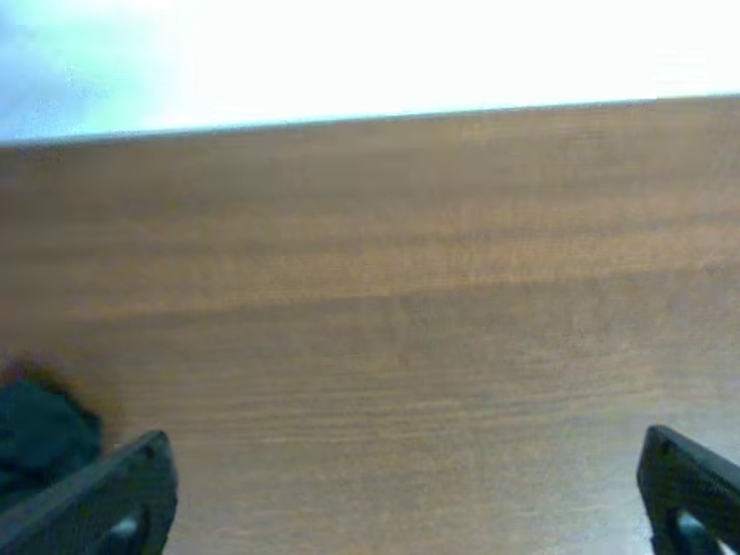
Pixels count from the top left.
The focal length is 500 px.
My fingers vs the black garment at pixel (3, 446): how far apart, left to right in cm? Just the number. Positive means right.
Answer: -27.7
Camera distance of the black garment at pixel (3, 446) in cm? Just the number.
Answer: 33.7
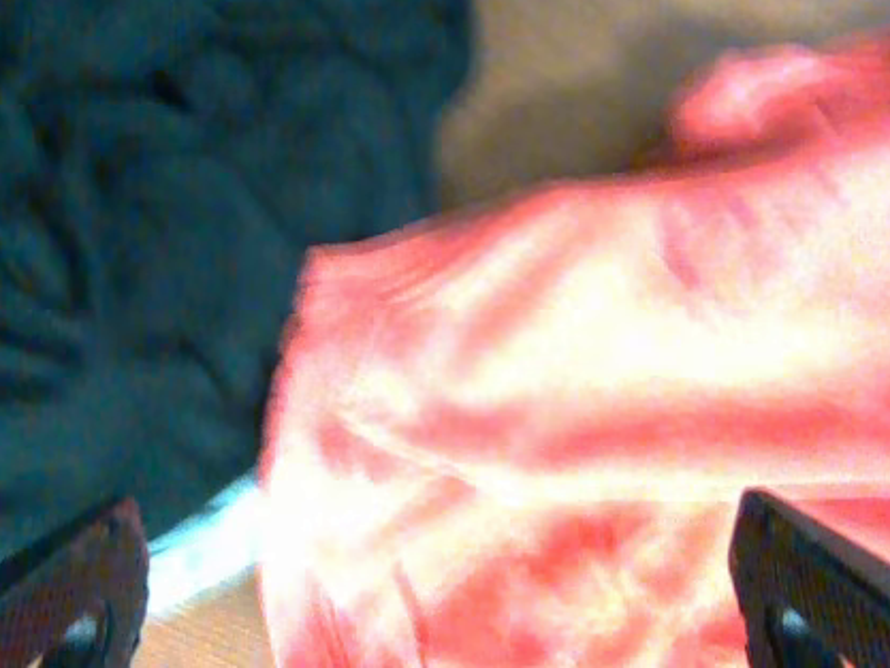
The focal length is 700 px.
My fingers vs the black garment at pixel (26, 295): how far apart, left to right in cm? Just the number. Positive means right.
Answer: -12.3
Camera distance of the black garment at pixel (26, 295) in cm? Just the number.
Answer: 20.3
